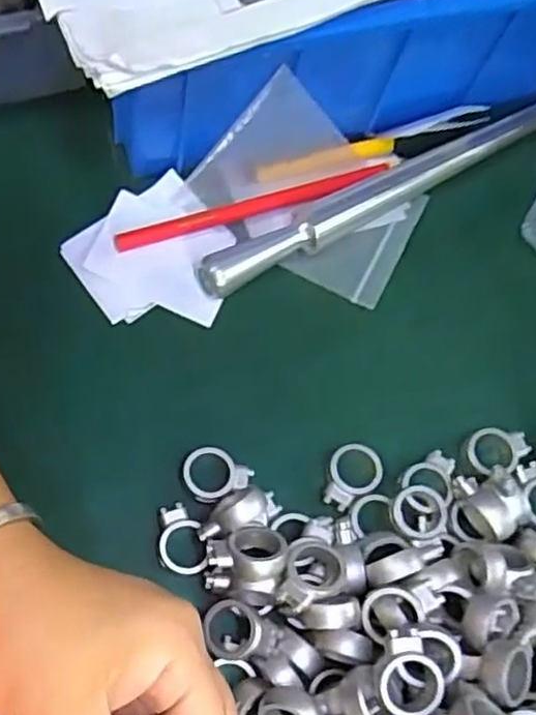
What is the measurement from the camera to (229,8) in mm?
322

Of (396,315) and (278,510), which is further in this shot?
(396,315)

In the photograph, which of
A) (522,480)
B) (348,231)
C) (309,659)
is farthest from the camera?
(348,231)

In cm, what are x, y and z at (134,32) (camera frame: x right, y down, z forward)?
(-5.9, -13.2, 30.4)

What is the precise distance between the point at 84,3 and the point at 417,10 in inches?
5.80

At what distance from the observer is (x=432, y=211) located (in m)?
0.41

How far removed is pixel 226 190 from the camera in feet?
1.27

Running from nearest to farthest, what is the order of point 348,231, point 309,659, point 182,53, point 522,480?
point 309,659 < point 182,53 < point 522,480 < point 348,231

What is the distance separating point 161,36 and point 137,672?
25.9 centimetres

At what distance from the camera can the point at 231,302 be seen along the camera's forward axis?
363 millimetres

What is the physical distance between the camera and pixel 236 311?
14.23 inches

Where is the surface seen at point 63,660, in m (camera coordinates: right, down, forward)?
(-0.060, 0.090, 0.178)

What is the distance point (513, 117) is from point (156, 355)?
0.787ft

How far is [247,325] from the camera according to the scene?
0.36m

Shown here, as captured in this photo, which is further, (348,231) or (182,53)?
(348,231)

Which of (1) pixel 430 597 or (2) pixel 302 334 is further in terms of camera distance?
(2) pixel 302 334

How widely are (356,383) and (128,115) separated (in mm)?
188

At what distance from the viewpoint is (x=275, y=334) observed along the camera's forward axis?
0.36 meters

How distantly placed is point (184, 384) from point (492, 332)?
16.5 cm

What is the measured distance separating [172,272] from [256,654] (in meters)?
0.20

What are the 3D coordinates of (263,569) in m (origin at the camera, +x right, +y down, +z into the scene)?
(-0.002, 0.090, 0.271)

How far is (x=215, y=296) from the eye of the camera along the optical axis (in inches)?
13.89

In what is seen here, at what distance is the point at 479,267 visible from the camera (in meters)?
0.40
